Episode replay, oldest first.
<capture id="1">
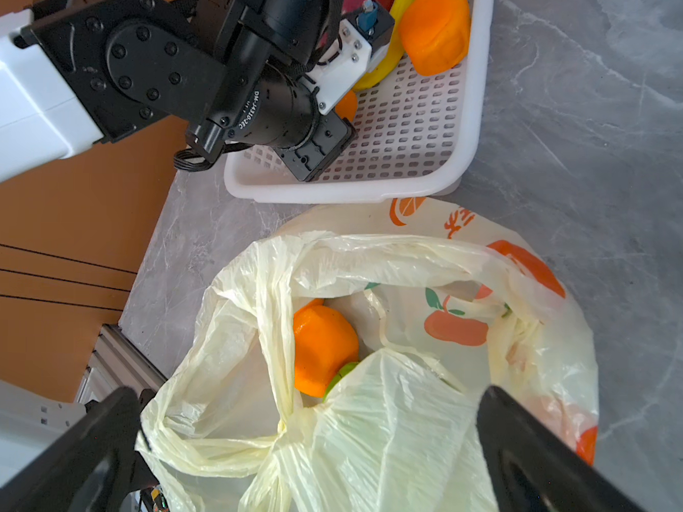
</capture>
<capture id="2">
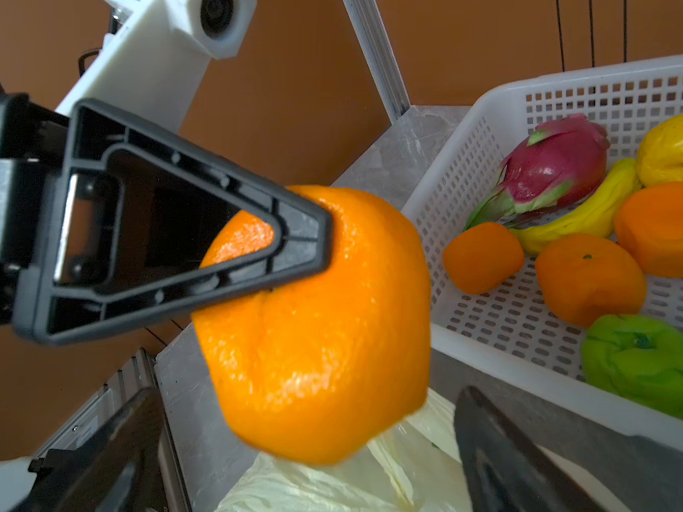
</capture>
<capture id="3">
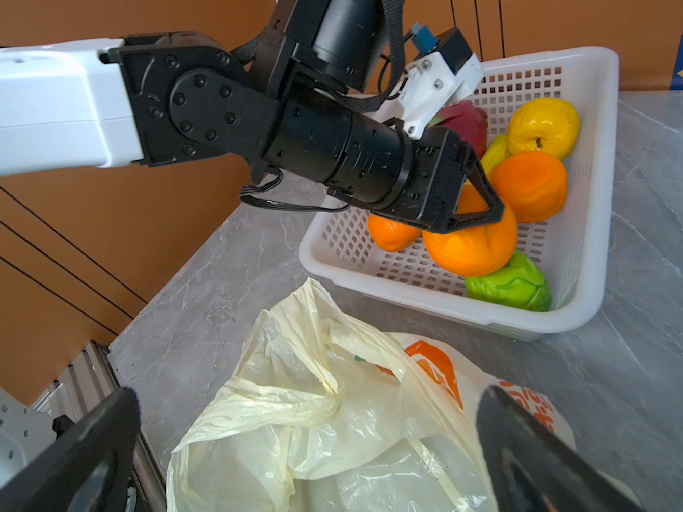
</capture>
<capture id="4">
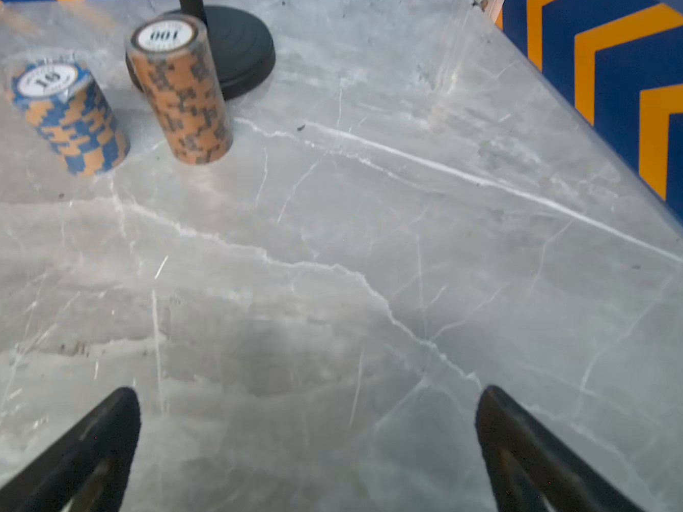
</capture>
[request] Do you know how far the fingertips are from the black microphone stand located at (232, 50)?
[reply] It's 0.233 m.
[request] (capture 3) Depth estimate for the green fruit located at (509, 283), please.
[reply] Roughly 0.295 m.
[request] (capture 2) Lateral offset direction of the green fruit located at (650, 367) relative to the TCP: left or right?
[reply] Confirmed: right.
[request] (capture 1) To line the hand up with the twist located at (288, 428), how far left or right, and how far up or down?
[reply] 0.009 m to the left and 0.109 m down to line up with the twist located at (288, 428).
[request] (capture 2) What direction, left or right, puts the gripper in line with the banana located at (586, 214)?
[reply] That's right.
